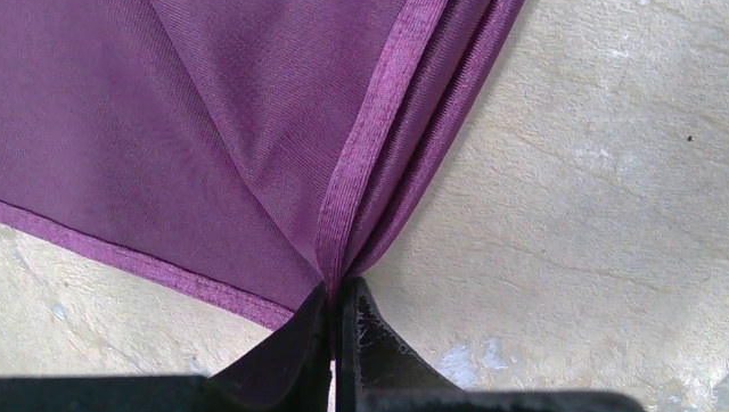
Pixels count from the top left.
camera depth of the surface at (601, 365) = 15.4 cm
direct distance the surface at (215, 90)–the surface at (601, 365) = 14.3 cm
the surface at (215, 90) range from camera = 12.9 cm
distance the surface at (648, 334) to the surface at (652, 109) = 7.0 cm
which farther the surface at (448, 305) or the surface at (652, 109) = the surface at (448, 305)
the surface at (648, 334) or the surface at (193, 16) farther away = the surface at (648, 334)
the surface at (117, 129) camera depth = 13.9 cm
